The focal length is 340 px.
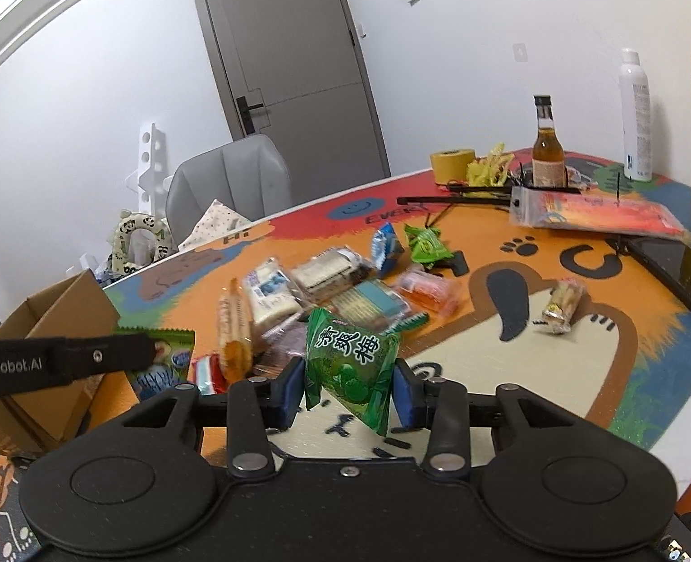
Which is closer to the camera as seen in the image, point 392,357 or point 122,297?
point 392,357

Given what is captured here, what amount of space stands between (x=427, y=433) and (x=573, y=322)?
0.456ft

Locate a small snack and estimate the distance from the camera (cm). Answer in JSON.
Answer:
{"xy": [561, 305], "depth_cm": 20.2}

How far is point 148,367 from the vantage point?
0.155 metres

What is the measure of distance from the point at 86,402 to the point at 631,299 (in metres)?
0.507

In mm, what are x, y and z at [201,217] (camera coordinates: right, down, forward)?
(-516, -227, 1119)

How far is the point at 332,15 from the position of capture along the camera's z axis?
1.592 metres

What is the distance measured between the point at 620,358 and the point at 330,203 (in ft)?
1.732

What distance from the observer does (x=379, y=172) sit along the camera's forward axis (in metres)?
2.108

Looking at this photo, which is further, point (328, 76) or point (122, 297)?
point (328, 76)

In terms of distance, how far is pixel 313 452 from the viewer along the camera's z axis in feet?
0.592

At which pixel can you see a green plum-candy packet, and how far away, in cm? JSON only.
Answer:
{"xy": [352, 366], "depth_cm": 13.0}

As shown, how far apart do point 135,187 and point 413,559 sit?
2119 millimetres

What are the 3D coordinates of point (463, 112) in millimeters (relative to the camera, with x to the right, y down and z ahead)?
(427, -615, 1066)

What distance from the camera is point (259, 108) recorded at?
1.761m

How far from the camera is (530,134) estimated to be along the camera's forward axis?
2.583ft

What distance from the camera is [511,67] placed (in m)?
0.726

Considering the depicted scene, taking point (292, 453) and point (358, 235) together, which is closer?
point (292, 453)

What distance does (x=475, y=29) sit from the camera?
77.3cm
